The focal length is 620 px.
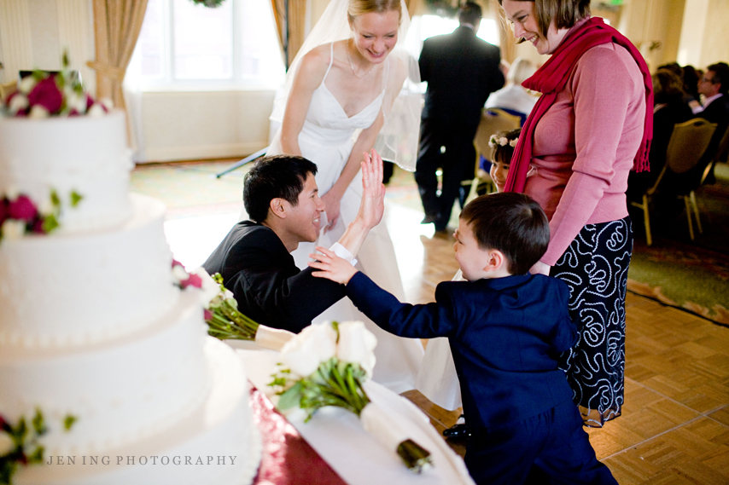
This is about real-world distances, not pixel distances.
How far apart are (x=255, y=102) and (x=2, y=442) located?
7.89m

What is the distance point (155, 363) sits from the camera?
0.99m

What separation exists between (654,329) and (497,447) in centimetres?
241

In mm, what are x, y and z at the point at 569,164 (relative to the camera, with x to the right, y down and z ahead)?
(613, -232, 1841)

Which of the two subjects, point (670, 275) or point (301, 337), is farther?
point (670, 275)

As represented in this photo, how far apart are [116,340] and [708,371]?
3057 millimetres

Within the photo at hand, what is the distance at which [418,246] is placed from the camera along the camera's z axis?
499 cm

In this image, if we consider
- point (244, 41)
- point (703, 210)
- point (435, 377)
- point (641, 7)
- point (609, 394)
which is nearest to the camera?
point (609, 394)

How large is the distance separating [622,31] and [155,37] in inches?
329

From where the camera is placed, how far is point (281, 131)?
2.78 metres

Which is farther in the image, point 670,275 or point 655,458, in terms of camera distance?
point 670,275

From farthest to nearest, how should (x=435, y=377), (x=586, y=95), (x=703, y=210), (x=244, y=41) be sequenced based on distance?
(x=244, y=41) → (x=703, y=210) → (x=435, y=377) → (x=586, y=95)

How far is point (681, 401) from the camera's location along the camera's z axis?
280 cm

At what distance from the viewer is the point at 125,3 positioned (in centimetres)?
706

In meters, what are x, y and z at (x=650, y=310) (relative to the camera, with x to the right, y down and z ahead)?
(1.81, 0.43, 3.89)

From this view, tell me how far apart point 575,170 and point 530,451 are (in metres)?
0.76

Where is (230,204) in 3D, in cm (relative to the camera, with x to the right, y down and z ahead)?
(-130, -36, 598)

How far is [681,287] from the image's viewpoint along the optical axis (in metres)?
4.32

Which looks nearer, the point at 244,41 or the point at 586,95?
the point at 586,95

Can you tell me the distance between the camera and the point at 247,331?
63.3 inches

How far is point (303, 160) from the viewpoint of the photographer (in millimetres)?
2197

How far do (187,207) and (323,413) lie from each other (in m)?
4.84

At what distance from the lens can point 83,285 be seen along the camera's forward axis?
94 cm
